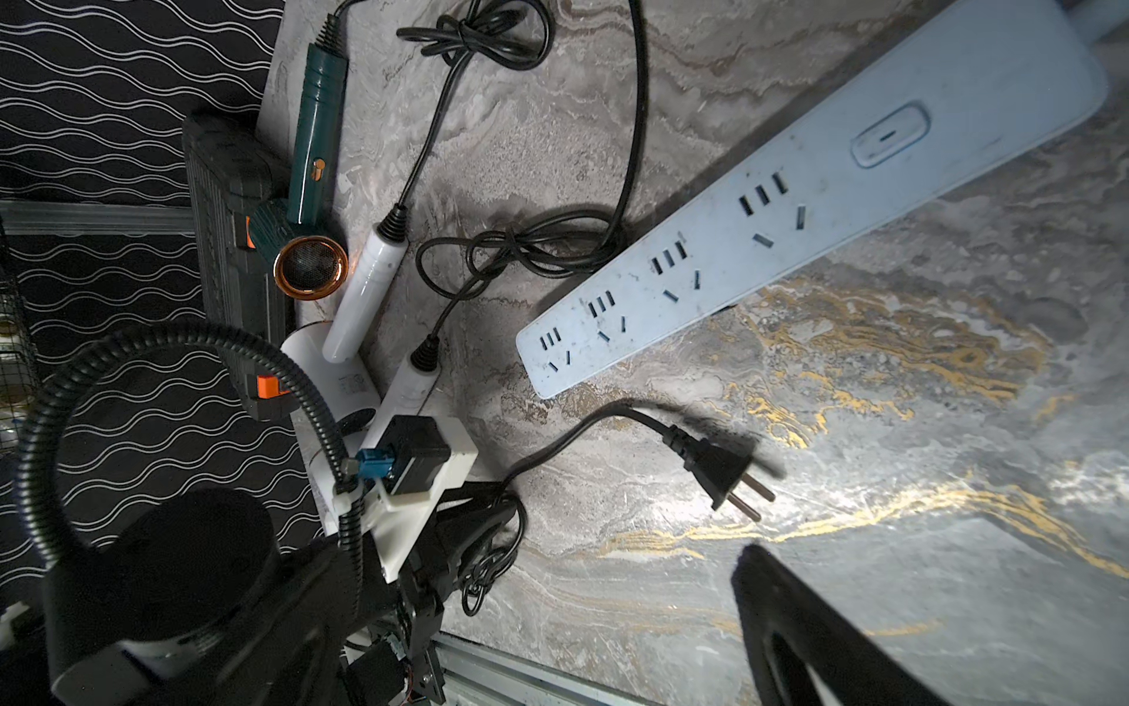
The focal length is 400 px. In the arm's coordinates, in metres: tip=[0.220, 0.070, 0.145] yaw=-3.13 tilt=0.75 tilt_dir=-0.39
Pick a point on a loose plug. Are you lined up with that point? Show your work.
Loose plug: pixel (721, 473)
Spot straight below the gripper: (730, 412)
Offset right in the picture ≈ 0.001 m
Offset up in the picture ≈ -0.027 m
Picture right, in the arm's axes = (cos(yaw), sin(yaw)) = (cos(-3.13), sin(-3.13)) = (-1.000, -0.012)
Picture up, in the arm's axes = (-sin(yaw), cos(yaw)) = (0.012, -1.000)
Move = offset right · picture right + offset up · picture up = 0.001 · (-1.000, -0.012) + (-0.027) · (0.012, -1.000) = (-0.001, 0.027) m
Goal = tip + move = (0.220, 0.070) + (-0.001, 0.027) = (0.219, 0.097) m
Length of the move = √((-0.001)² + 0.027²) = 0.027 m
Lined up (within 0.02 m)? 0.027 ≥ 0.02, so no
